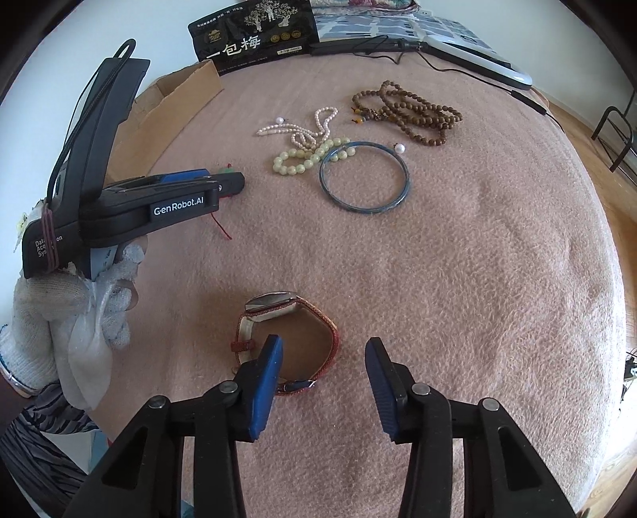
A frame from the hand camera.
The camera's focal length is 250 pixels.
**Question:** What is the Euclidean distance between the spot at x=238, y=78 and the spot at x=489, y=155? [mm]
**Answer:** approx 412 millimetres

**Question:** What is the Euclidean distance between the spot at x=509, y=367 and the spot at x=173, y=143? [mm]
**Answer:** approx 422 millimetres

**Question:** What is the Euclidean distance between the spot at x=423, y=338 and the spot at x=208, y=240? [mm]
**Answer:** approx 169 millimetres

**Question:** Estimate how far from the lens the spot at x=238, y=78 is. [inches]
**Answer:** It's about 12.2 inches away.

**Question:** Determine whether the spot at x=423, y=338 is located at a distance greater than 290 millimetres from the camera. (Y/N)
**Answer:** N.

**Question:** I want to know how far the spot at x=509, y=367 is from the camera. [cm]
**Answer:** Close to 11.4 centimetres.

